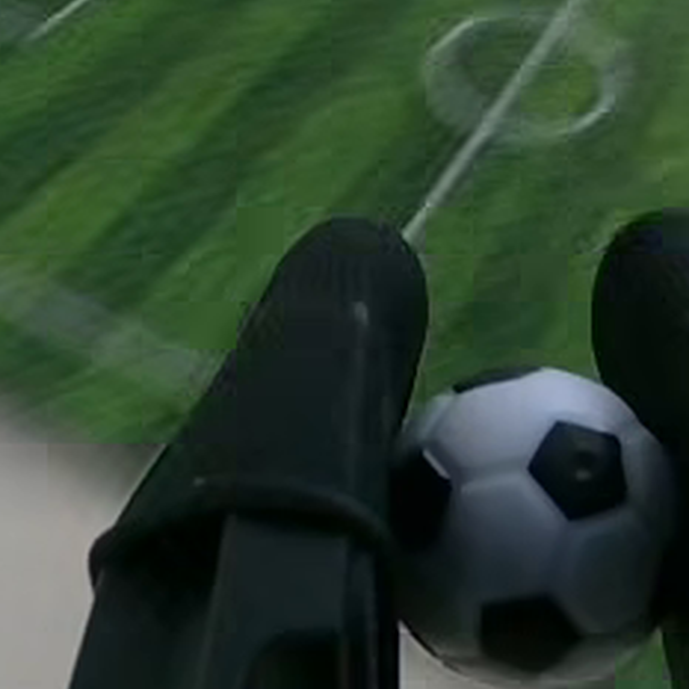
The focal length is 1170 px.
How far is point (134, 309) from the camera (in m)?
0.155
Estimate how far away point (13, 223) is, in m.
0.164
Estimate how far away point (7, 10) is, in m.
0.202
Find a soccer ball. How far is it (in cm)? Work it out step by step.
Position in the image: (527, 521)
Endpoints: (536, 371), (536, 681)
Span in the image = 681 - 371 = 310 px
Physical span ~ 2.1 cm
Distance = focal length * physical span / span in the image = 1170 * 2.1 / 310 = 7.9 cm
